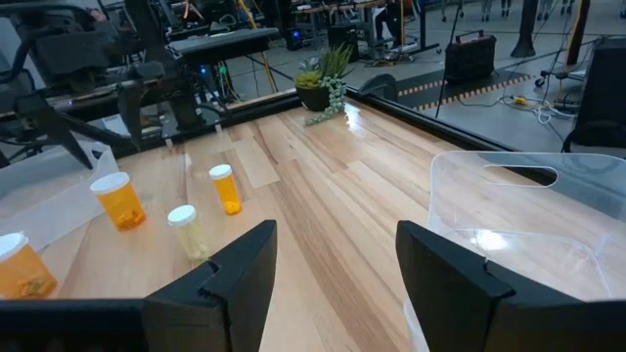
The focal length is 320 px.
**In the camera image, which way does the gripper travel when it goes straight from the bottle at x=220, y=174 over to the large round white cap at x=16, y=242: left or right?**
left

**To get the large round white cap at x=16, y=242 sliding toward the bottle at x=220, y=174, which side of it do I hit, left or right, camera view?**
left

